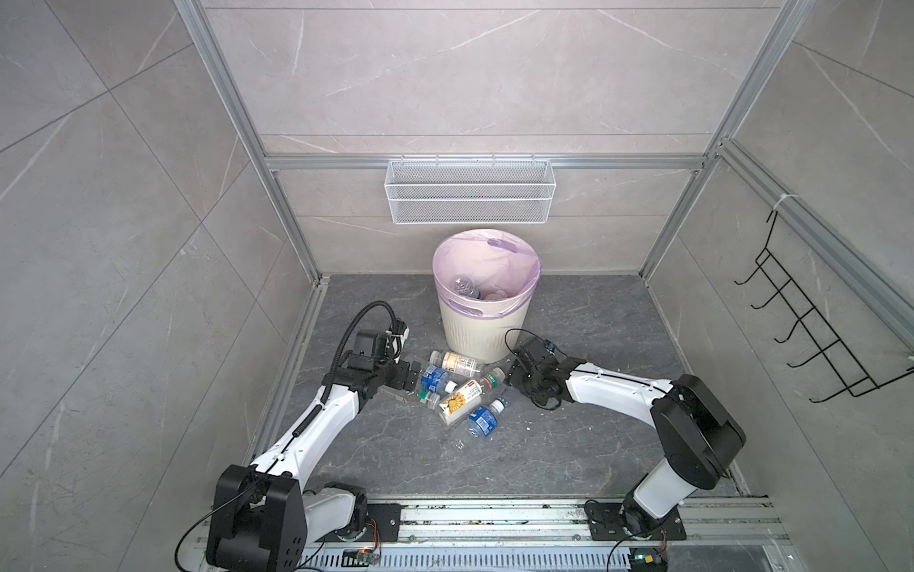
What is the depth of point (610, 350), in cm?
103.8
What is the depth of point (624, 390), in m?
0.55
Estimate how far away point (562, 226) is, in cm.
111.1
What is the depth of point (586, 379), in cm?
61.6
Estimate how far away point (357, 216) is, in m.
1.09
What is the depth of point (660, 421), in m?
0.47
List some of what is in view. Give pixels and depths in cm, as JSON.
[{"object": "white wire mesh basket", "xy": [503, 196], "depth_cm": 89.8}, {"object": "aluminium mounting rail", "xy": [737, 524], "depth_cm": 76.6}, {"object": "black wire hook rack", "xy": [769, 263], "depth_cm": 77.3}]
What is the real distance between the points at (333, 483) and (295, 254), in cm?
76.0
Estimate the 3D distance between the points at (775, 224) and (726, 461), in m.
0.57
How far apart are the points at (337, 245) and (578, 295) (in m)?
0.83
